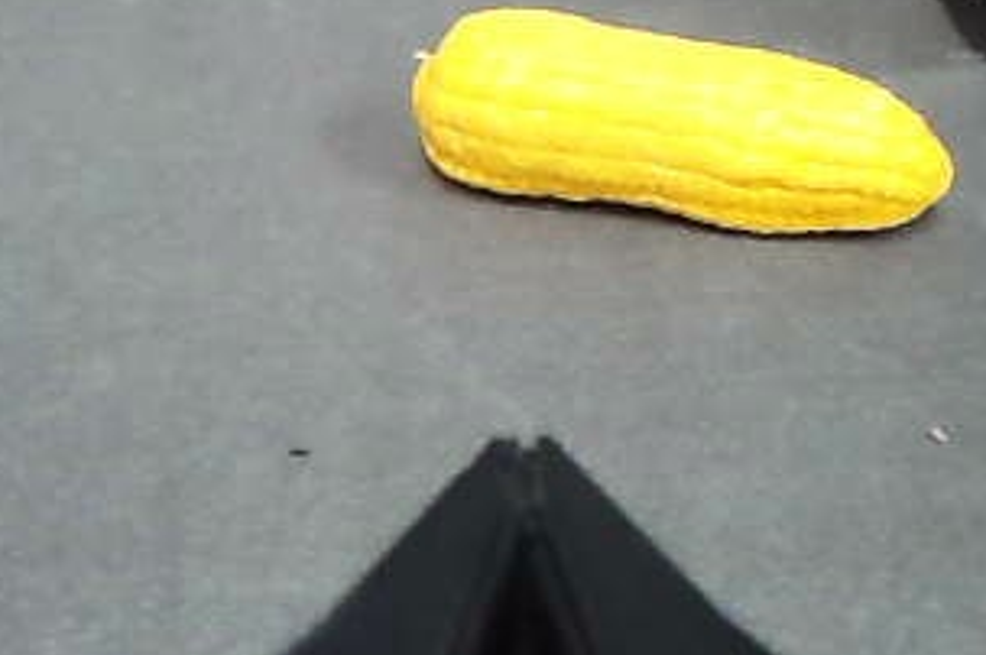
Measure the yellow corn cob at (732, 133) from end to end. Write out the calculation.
Actual size ≈ 13.5 cm
Edge pixels: (413, 84), (952, 167)
Apparent size = √((952 − 413)² + (167 − 84)²) = 545 px
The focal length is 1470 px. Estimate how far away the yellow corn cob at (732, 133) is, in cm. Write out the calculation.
Distance = focal length × actual size ÷ apparent size = 1470 × 13.5 ÷ 545 = 36.4 cm
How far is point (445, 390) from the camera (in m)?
0.320
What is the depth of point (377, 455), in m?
0.304
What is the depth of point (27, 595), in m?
0.276
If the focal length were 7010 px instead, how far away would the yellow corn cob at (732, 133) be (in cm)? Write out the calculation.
Distance = focal length × actual size ÷ apparent size = 7010 × 13.5 ÷ 545 = 173.6 cm
